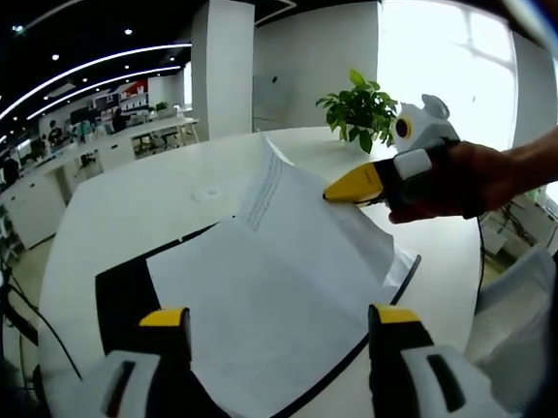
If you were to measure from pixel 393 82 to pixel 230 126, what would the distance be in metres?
2.28

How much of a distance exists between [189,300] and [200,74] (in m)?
2.98

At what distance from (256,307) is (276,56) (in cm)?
368.2

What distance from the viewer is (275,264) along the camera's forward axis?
0.28 metres

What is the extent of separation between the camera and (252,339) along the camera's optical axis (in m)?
0.19

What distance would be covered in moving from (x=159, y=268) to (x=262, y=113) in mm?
3624

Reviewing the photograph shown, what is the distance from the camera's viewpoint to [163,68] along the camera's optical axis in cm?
455.4

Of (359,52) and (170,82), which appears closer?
(359,52)

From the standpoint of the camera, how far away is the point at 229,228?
35.4cm

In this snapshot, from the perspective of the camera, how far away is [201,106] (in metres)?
2.48

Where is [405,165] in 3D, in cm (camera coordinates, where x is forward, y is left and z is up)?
(13.8, -10.1, 3.5)

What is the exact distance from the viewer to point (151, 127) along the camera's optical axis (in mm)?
2011

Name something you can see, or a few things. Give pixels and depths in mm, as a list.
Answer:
- potted plant (358, 104): 746 mm

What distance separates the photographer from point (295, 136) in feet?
3.48

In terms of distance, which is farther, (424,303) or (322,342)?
(424,303)

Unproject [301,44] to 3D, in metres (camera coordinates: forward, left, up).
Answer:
(2.348, -0.345, 2.525)

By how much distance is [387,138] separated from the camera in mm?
821

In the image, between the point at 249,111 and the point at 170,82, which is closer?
the point at 249,111
